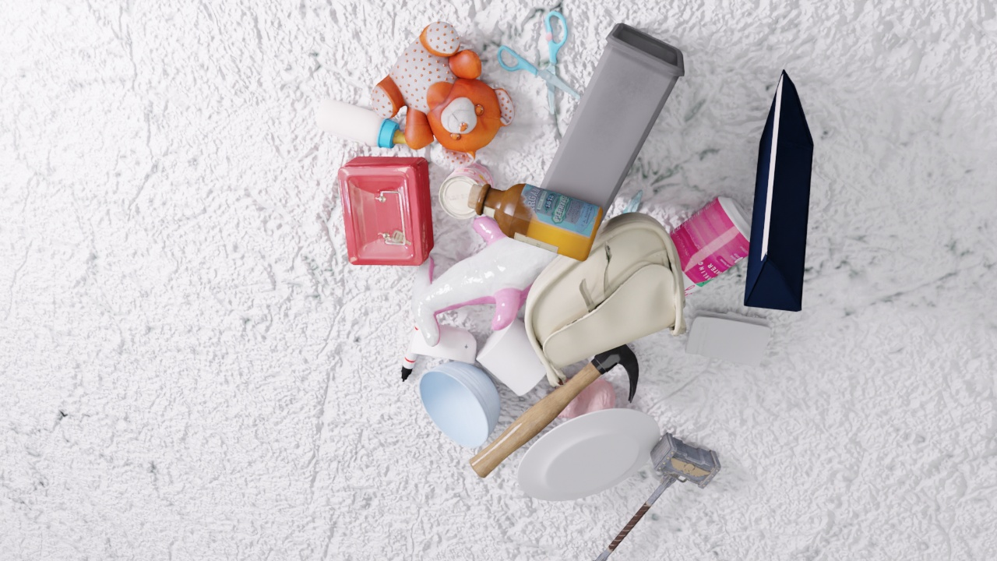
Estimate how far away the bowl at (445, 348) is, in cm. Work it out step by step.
Opposite edges: (410, 338), (476, 349)
Physical size parallel to the image plane ≈ 10.7 cm
Size in pixels = √((476 − 410)² + (349 − 338)²) = 67 px
Focal length ≈ 710 px
Distance = focal length × physical size ÷ size in pixels = 710 × 10.7 ÷ 67 = 113.4 cm
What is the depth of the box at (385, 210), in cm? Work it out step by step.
Opposite edges: (385, 157), (385, 265)
Physical size parallel to the image plane ≈ 16.3 cm
Size in pixels = 265 − 157 = 108 px
Distance = focal length × physical size ÷ size in pixels = 710 × 16.3 ÷ 108 = 107.2 cm
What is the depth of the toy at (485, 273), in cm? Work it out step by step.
Opposite edges: (521, 241), (429, 345)
Physical size parallel to the image plane ≈ 21.2 cm
Size in pixels = √((521 − 429)² + (345 − 241)²) = 139 px
Distance = focal length × physical size ÷ size in pixels = 710 × 21.2 ÷ 139 = 108.3 cm
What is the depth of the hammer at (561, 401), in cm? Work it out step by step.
Opposite edges: (469, 462), (638, 373)
Physical size parallel to the image plane ≈ 29.6 cm
Size in pixels = √((638 − 469)² + (462 − 373)²) = 191 px
Distance = focal length × physical size ÷ size in pixels = 710 × 29.6 ÷ 191 = 110.0 cm
